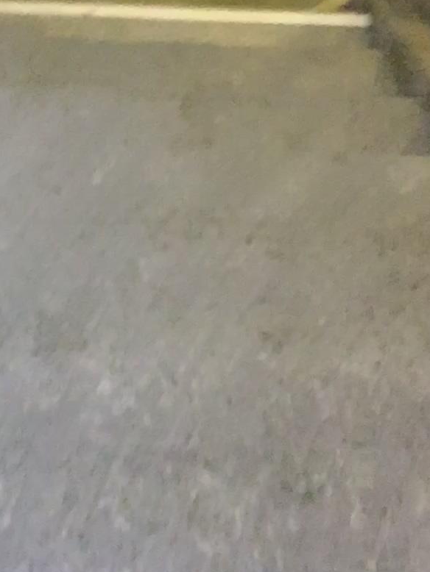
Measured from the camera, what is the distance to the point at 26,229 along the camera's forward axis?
2.51 metres

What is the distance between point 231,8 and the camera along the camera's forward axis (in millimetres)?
3908

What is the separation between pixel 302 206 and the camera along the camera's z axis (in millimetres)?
2704

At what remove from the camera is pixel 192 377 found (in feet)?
6.98

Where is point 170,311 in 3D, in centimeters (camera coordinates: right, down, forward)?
(-9, 5, 228)

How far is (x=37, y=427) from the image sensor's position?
200cm

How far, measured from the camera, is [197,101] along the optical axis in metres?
3.18

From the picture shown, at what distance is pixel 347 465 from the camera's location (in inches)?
78.1

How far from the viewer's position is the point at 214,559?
5.80 ft

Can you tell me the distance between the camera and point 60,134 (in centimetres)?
294

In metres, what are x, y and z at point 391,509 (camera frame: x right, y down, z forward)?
(0.27, 0.34, 1.89)

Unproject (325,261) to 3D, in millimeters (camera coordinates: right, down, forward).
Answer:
(229, -53, 2503)
